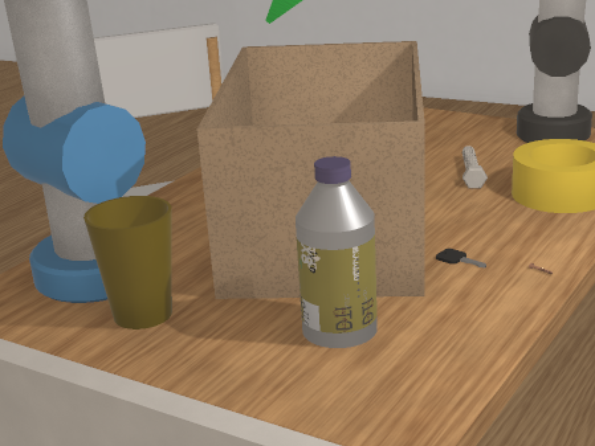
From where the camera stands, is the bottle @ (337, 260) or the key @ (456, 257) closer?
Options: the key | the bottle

the bottle

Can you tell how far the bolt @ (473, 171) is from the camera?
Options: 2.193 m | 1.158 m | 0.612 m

1.158 m

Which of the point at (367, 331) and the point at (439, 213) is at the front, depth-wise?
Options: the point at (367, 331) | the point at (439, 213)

the point at (367, 331)

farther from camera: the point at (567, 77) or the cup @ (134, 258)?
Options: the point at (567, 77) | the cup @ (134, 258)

the point at (567, 77)

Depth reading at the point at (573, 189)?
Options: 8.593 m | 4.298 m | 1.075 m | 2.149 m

1.075 m

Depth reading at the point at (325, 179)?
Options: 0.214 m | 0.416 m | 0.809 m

0.809 m

